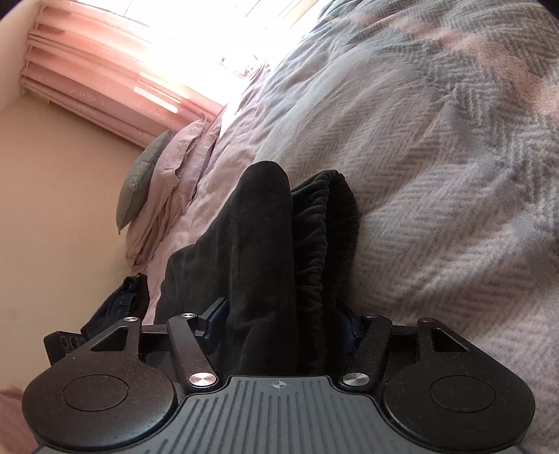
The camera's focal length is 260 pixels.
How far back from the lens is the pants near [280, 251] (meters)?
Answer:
Around 0.112 meters.
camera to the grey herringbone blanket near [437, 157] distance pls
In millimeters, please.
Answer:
I'd estimate 116 millimeters.
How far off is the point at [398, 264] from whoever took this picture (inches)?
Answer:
Looks like 4.5 inches.
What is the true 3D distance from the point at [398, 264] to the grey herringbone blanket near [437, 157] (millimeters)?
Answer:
My estimate is 62 millimeters.
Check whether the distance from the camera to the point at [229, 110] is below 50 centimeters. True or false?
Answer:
false
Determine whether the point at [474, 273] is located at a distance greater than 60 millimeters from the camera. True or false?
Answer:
true
